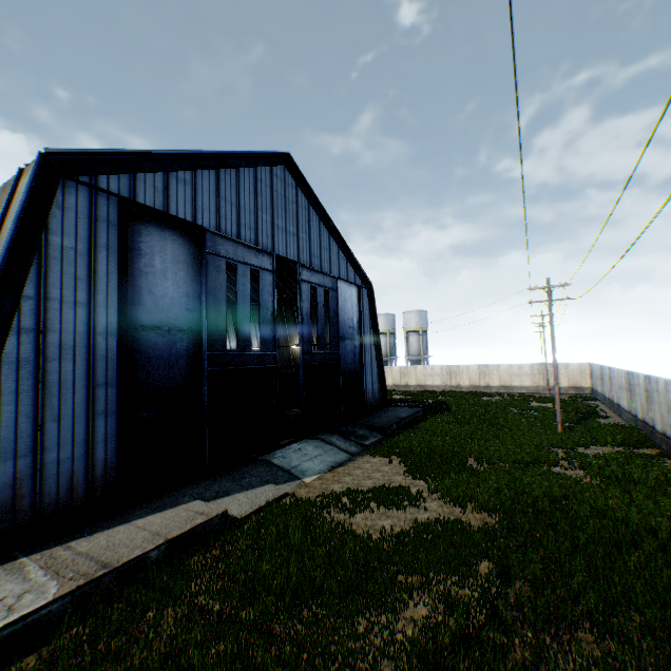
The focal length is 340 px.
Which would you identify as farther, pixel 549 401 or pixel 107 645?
pixel 549 401

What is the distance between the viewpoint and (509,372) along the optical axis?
43.5 m

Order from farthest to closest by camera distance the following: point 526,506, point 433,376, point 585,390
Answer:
point 433,376 → point 585,390 → point 526,506

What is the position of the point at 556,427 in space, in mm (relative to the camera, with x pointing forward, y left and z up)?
(22297, -14571, -6070)

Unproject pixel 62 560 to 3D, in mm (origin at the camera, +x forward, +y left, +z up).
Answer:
(8187, 6625, -5468)

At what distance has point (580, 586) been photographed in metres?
7.26

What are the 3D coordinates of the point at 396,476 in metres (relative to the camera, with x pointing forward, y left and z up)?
(15.08, -2.71, -6.28)

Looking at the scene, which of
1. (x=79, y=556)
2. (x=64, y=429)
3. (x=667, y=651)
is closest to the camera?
(x=667, y=651)

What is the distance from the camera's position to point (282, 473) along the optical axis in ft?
49.0

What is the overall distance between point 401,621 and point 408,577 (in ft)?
4.68

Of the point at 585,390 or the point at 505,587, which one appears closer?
the point at 505,587

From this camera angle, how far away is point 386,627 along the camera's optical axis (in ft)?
21.9

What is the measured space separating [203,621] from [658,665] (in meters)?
8.11

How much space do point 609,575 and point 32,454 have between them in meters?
14.9

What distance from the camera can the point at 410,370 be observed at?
49974 millimetres

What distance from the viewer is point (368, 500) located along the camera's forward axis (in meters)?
12.0

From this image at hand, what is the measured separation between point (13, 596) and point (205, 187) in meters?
14.5

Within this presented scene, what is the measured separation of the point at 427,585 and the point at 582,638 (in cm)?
283

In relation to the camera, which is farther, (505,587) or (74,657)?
(505,587)

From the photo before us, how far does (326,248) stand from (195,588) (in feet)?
66.5

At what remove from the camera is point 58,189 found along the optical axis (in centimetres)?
1017

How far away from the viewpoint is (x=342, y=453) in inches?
725

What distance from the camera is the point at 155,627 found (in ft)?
21.1
